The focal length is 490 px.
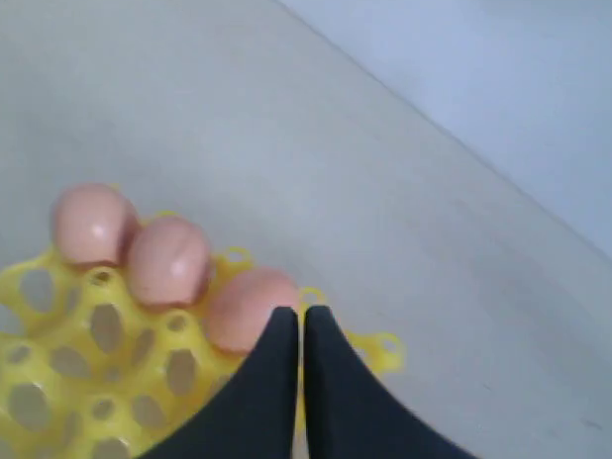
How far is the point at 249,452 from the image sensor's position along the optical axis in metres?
0.064

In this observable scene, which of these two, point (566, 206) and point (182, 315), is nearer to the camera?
point (182, 315)

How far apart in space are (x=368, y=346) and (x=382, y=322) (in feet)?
0.087

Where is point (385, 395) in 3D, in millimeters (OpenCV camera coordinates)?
(13, 27, 80)

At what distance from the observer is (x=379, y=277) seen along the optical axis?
1.146 feet

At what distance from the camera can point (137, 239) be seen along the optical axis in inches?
10.43

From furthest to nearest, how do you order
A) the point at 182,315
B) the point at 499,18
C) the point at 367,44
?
the point at 367,44 > the point at 499,18 > the point at 182,315

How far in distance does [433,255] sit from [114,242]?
224mm

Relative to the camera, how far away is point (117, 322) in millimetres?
265

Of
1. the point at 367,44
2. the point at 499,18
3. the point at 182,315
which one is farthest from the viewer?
the point at 367,44

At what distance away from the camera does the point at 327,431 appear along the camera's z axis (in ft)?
0.230

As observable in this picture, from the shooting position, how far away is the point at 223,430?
69 mm

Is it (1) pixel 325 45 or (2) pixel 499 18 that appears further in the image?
(1) pixel 325 45

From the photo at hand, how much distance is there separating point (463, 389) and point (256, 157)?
0.759ft

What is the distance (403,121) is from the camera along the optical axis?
0.458 metres

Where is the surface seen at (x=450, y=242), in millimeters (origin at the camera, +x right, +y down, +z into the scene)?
(111, 10, 377)

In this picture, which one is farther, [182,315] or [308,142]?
[308,142]

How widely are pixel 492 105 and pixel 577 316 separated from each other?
172mm

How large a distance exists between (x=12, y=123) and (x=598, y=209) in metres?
0.459

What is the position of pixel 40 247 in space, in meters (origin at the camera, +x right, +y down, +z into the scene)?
(-0.174, 0.012, 0.324)

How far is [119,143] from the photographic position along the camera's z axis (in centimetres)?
39.1

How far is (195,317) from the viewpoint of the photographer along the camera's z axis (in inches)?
10.15

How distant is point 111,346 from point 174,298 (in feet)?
0.156
